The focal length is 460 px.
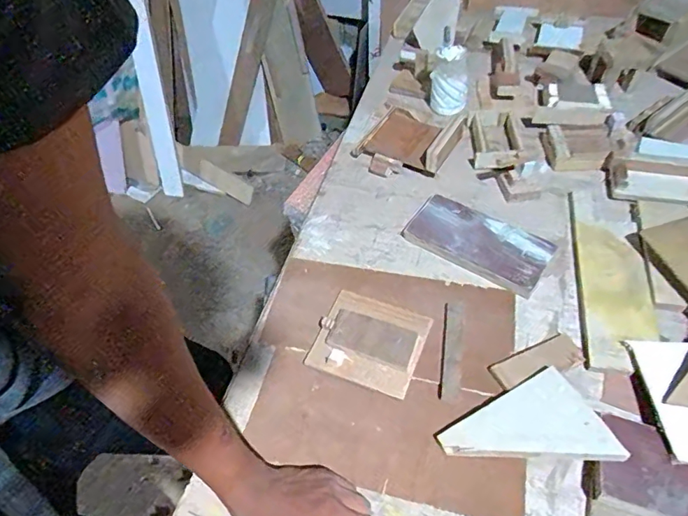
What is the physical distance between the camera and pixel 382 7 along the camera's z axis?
1793 millimetres

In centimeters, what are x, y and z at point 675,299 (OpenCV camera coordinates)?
(41.0, 5.1, 57.3)

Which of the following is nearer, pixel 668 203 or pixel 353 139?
pixel 668 203

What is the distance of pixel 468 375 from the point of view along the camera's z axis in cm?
54.7

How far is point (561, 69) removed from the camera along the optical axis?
0.88 m

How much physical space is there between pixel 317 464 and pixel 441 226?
36.8 centimetres

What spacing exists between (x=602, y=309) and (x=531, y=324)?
88 millimetres

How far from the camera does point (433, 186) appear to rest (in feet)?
2.44

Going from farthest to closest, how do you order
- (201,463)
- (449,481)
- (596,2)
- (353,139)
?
(596,2) > (353,139) > (449,481) > (201,463)

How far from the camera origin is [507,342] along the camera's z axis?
56.4cm

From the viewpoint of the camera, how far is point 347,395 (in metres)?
0.55

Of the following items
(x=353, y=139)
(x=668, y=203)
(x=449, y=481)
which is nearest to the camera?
(x=449, y=481)

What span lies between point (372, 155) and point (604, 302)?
1.389ft

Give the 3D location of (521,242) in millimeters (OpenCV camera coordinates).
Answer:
(249, -21, 651)

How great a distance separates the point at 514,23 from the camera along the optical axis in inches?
36.19

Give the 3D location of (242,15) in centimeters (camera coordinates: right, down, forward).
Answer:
(-41.3, -99.1, 189.6)

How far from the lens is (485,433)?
1.622 ft

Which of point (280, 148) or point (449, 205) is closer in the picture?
point (449, 205)

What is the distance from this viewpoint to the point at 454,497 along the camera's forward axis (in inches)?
18.73

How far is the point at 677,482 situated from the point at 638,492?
0.04 metres

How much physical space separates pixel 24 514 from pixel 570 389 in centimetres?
53.6

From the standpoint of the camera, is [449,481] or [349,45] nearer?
[449,481]

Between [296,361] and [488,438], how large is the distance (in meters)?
0.24
